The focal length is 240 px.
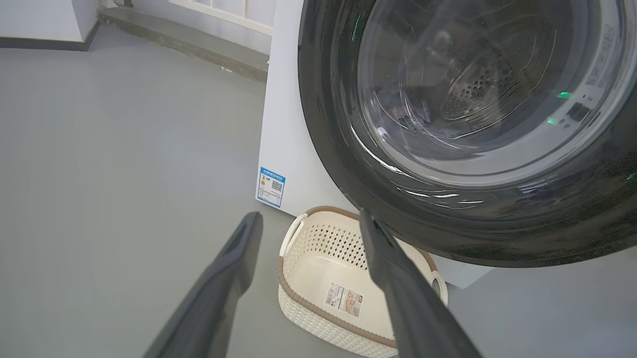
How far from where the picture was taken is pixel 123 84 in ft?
3.015

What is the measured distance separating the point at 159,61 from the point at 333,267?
120.4 centimetres

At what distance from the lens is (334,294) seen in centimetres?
51.0

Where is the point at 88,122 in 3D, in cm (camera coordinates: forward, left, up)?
(72.1, 69.4, 15.9)

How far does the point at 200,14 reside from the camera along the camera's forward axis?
3.888ft

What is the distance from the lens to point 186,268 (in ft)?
1.586

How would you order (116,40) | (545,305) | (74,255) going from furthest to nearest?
1. (116,40)
2. (545,305)
3. (74,255)

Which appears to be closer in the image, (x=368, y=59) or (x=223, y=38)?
(x=368, y=59)

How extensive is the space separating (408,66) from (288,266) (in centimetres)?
41.0

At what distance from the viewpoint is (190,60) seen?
1.222 meters

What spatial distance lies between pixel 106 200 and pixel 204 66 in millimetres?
886

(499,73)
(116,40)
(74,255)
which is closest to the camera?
(499,73)

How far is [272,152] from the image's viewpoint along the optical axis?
0.523m

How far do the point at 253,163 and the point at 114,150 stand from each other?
14.92 inches

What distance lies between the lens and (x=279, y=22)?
14.52 inches

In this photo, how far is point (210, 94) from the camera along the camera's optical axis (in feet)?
3.337

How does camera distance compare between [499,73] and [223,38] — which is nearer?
[499,73]

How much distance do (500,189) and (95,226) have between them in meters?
0.765

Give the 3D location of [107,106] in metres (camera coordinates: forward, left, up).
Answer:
(0.794, 0.695, 0.225)

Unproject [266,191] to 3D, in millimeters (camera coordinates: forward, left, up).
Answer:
(600, 120, -45)

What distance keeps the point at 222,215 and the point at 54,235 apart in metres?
0.325

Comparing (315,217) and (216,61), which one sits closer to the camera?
(315,217)

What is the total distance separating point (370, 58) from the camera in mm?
370
